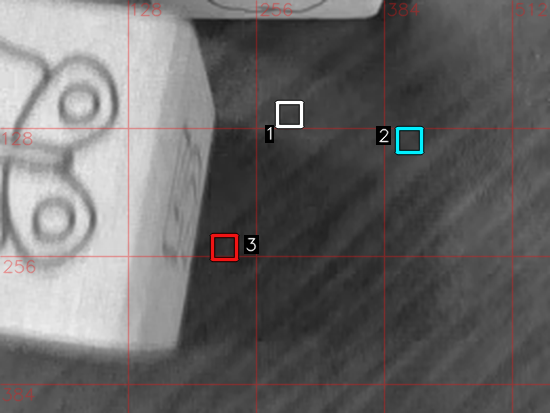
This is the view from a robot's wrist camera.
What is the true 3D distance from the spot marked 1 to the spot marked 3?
They're about 0.8 inches apart.
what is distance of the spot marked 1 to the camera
I'd estimate 3.7 inches.
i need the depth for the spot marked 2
The depth is 3.7 inches.
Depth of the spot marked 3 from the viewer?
About 3.6 inches.
